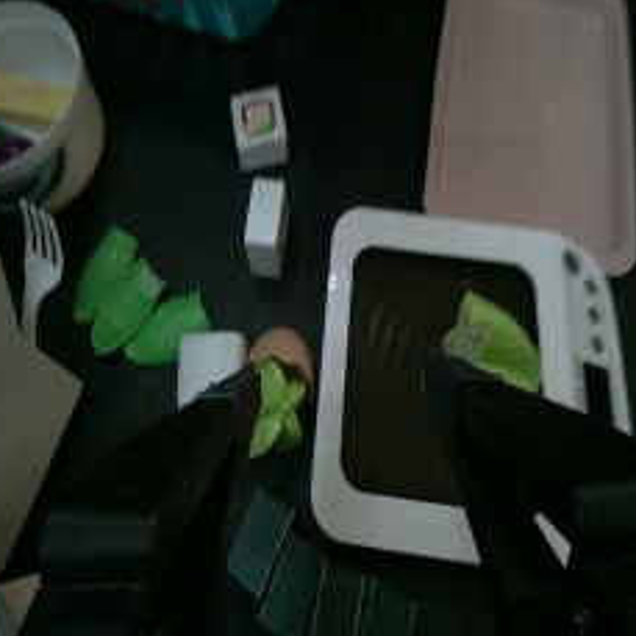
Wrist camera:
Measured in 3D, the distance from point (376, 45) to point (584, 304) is 8.4 inches.
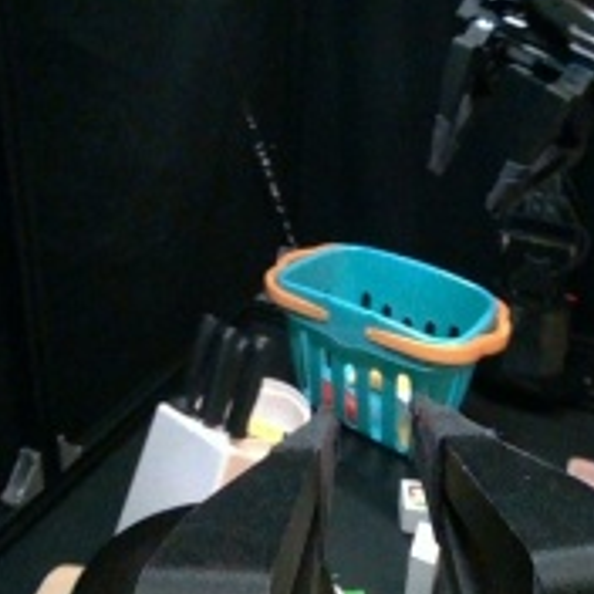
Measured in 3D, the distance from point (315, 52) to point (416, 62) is 6.4 inches.
